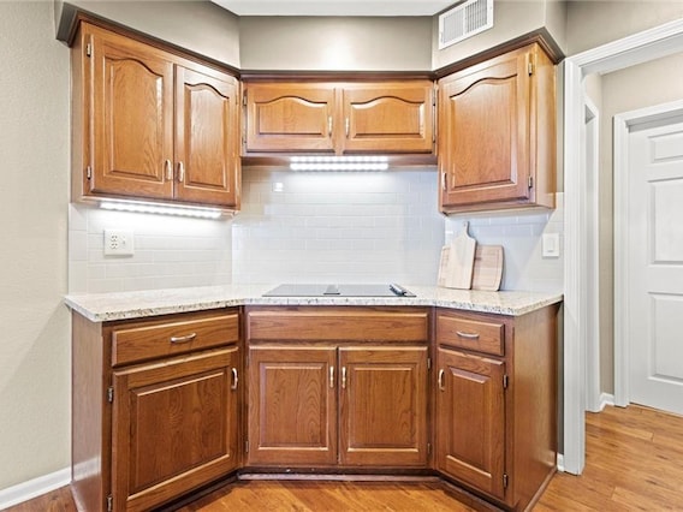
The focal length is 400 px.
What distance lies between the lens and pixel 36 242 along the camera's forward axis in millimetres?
1791

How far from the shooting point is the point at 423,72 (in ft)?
7.18

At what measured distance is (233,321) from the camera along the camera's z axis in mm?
1808

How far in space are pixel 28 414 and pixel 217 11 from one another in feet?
6.99

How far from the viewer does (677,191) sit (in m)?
2.72

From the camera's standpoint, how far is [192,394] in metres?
1.67

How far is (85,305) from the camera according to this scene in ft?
5.26

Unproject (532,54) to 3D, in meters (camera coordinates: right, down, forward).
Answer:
(0.89, -0.94, 1.88)

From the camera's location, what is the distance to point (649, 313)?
2841 millimetres

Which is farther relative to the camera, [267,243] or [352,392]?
[267,243]

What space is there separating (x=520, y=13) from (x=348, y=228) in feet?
4.66

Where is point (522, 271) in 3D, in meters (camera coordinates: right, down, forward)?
(0.98, 0.08, 2.17)

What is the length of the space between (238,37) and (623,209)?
2822mm

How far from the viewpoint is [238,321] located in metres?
1.83

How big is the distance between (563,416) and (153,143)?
242 cm

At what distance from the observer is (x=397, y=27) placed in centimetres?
218

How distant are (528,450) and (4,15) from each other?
294cm

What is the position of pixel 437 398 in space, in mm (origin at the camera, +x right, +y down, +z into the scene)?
(440, 657, 1845)

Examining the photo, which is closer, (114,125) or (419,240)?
(114,125)

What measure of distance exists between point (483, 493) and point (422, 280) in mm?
1205
